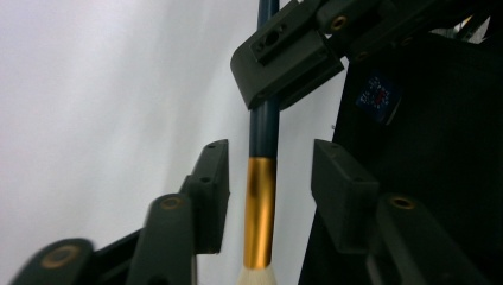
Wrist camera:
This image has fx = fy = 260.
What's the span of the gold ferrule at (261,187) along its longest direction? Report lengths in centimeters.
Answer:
4 cm
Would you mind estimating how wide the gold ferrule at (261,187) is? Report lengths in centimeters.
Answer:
1 cm
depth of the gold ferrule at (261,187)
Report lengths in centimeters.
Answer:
9 cm
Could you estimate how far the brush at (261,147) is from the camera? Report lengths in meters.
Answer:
0.09 m
